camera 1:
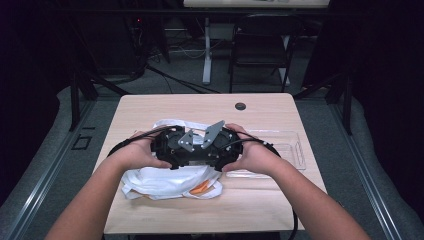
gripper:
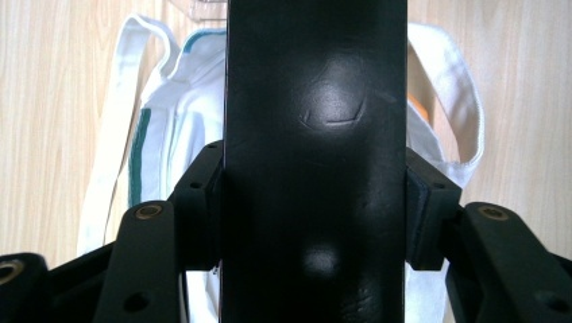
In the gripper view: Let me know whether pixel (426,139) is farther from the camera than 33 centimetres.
No

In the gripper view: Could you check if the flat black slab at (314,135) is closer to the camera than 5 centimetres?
No

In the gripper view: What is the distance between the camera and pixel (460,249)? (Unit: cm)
7.0 centimetres

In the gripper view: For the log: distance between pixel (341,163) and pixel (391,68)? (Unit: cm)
2.9 centimetres

